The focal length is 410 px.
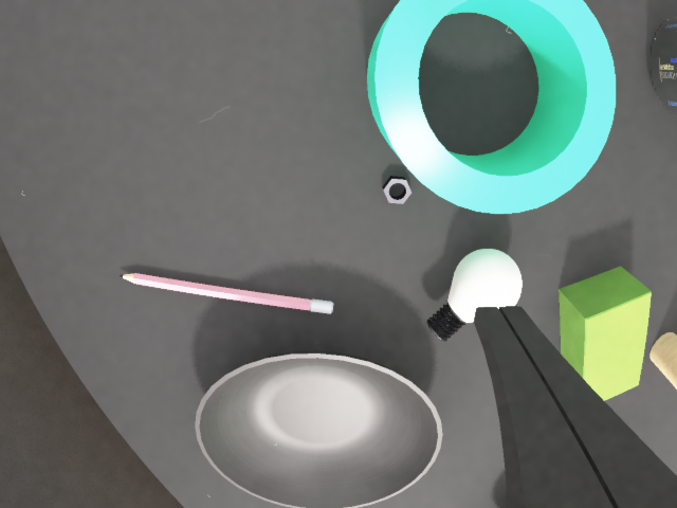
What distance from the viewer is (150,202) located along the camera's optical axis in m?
0.213

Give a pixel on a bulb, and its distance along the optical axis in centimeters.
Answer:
[477, 288], 19.6 centimeters

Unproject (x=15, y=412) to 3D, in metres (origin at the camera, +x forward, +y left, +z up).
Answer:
(0.292, 0.320, -0.156)

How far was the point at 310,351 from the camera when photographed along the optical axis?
213mm

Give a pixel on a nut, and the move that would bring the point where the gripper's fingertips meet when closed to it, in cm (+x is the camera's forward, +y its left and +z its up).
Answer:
[402, 196], offset (9.6, 1.3, 4.7)

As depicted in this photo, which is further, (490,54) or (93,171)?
(93,171)

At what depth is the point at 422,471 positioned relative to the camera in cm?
25.1

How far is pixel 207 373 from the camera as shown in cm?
26.2

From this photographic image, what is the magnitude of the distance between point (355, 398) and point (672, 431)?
367 millimetres

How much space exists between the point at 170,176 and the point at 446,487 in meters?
0.335

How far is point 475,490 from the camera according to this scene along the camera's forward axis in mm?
322

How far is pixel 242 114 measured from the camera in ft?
0.639

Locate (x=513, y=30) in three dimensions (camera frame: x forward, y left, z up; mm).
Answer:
(174, -90, 115)

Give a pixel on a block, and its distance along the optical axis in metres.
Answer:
(605,329), 0.204 metres

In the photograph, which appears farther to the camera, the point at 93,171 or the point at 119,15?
the point at 93,171

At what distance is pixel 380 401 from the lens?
0.265 m

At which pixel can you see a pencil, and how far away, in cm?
(232, 293), 22.9 cm

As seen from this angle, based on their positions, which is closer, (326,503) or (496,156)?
(496,156)

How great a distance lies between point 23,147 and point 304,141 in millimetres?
181

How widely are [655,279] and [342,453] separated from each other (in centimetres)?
26.9

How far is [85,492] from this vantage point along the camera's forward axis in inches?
13.43

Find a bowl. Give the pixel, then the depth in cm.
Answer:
(318, 430), 27.8 cm
